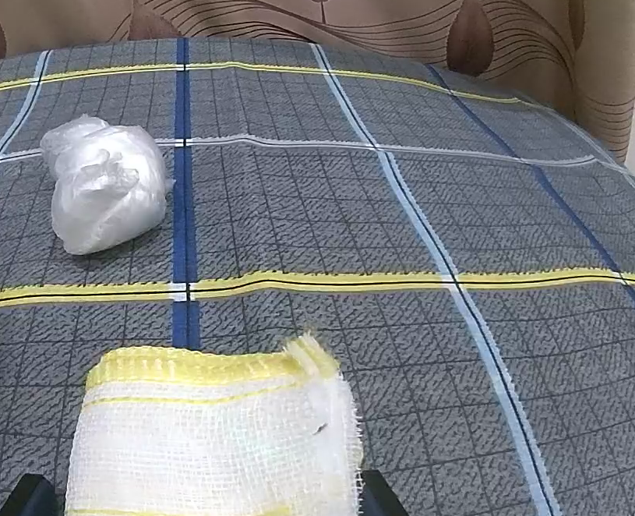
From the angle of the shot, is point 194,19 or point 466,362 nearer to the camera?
point 466,362

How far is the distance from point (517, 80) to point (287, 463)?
474mm

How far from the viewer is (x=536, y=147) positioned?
1.030 feet

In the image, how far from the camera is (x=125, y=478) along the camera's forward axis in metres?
0.088

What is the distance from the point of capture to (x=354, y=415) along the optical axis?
0.107 m

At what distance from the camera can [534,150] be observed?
0.309 meters

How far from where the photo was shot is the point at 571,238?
0.228 m

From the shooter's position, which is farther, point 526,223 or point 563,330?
point 526,223

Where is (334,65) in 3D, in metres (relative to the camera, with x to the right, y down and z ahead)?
(0.020, -0.150, 0.355)

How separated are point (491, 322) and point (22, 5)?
37.8cm

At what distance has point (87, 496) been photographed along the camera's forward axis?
8.3cm

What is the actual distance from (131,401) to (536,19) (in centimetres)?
48.8

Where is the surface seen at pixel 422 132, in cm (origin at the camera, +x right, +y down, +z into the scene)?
(6.8, -8.0, 29.3)

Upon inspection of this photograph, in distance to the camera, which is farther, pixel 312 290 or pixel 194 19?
pixel 194 19

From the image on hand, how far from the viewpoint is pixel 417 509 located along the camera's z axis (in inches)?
4.45

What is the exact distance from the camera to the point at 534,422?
5.54 inches

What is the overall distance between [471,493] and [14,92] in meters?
0.351
